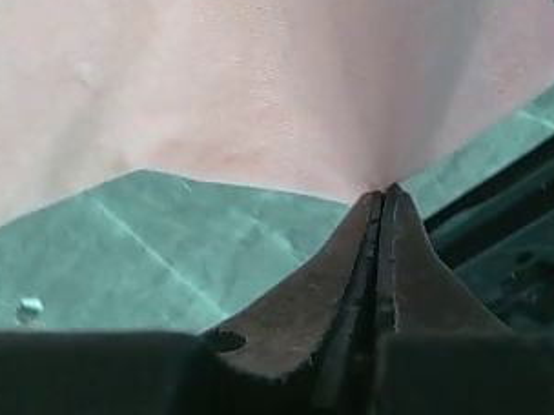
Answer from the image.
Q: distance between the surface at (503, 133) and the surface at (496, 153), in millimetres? 9 millimetres
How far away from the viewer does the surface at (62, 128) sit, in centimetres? 18.5 centimetres
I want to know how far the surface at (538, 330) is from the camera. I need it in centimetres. 28.0 centimetres
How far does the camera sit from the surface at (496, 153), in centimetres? 21.0 centimetres
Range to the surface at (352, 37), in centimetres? 16.5 centimetres
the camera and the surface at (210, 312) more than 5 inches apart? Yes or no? yes
